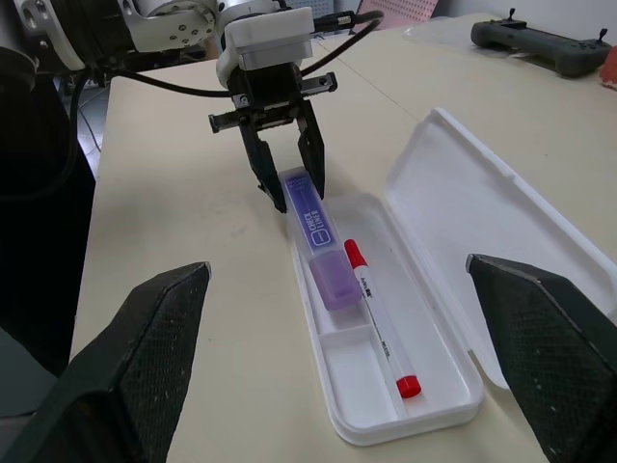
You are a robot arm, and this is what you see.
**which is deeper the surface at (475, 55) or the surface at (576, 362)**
The surface at (475, 55).

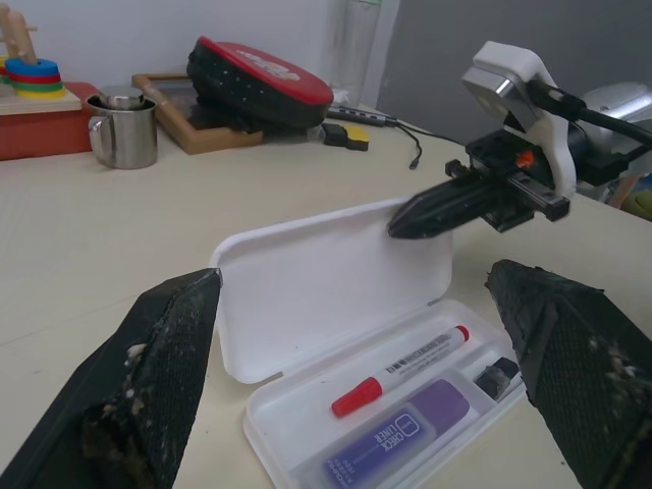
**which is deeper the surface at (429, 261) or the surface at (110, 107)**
The surface at (110, 107).

